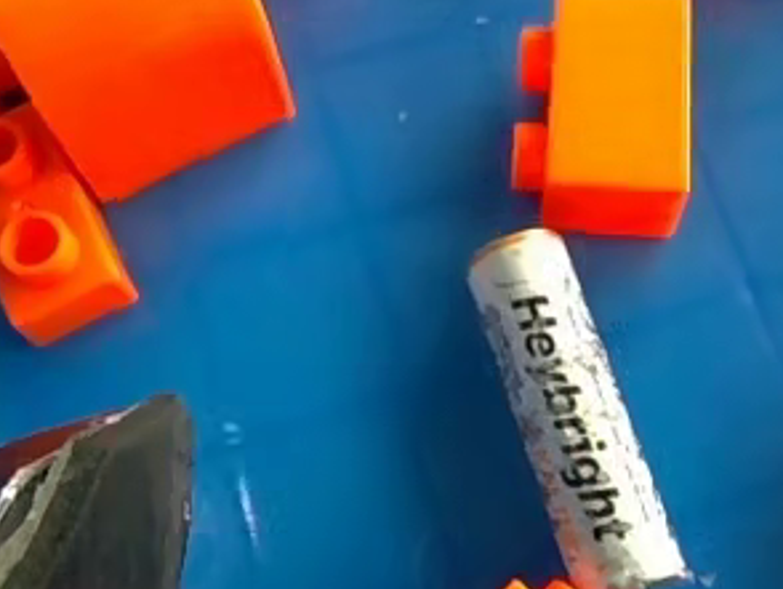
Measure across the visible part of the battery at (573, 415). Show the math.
Physical size ≈ 1.3 cm
Endpoints: (522, 435), (620, 398)
Apparent size = sqrt((620 - 522)^2 + (435 - 398)^2) = 105 px
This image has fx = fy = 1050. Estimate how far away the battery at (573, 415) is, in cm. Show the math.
Depth = focal length * physical size / apparent size = 1050 * 1.3 / 105 = 13.0 cm
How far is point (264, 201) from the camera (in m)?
0.15
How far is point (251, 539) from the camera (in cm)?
13.7
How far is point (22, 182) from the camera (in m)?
0.14
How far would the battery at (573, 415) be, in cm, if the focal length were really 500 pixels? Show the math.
Depth = focal length * physical size / apparent size = 500 * 1.3 / 105 = 6.2 cm
